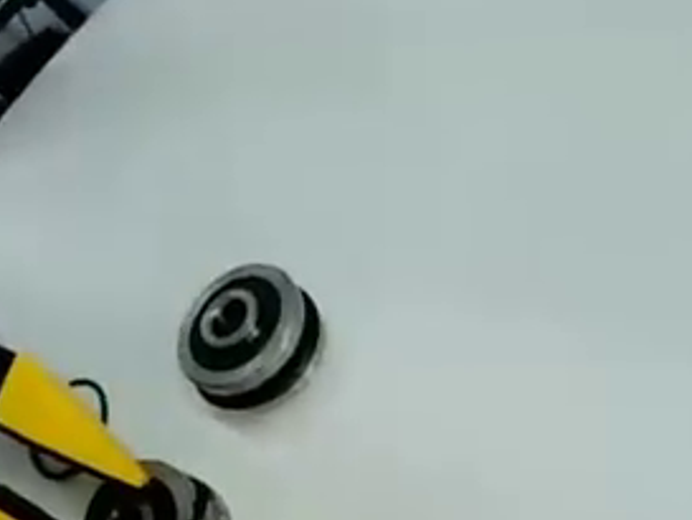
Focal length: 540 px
camera-to-point x=589, y=69 distance:
18 cm
viewer distance to point x=229, y=265:
20 cm
camera-nearest of point x=409, y=341 and point x=19, y=338:
point x=409, y=341
farther from camera (point x=452, y=107 vs point x=249, y=336):
point x=452, y=107
